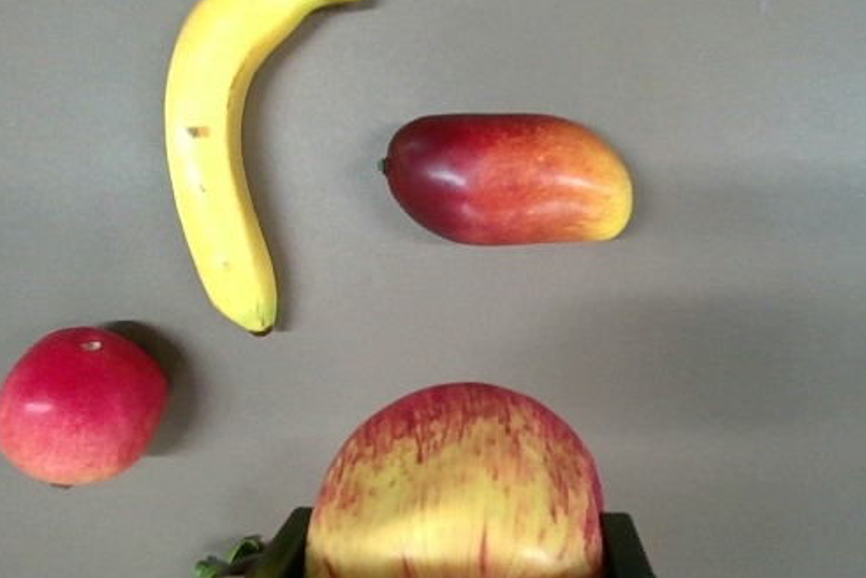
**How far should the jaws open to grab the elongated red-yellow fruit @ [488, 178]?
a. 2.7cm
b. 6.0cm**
b.

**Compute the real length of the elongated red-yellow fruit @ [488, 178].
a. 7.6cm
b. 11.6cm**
b.

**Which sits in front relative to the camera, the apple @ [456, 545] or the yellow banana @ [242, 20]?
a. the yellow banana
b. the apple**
b.

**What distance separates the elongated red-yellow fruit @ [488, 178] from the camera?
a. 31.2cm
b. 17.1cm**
a.

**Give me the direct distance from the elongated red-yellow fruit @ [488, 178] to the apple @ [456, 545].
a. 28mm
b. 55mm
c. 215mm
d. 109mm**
c.

